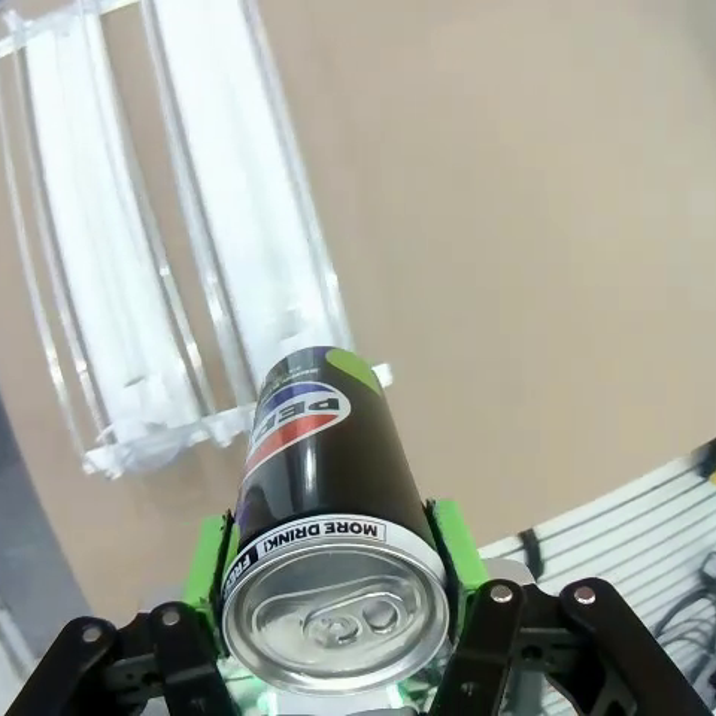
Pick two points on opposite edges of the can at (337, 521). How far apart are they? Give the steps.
Real size: about 4.5 cm
Endpoints: (236, 521), (427, 521)
Apparent size = 427 - 236 = 191 px
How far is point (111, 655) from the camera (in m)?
0.09
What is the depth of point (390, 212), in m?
0.40
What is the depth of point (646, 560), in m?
0.61
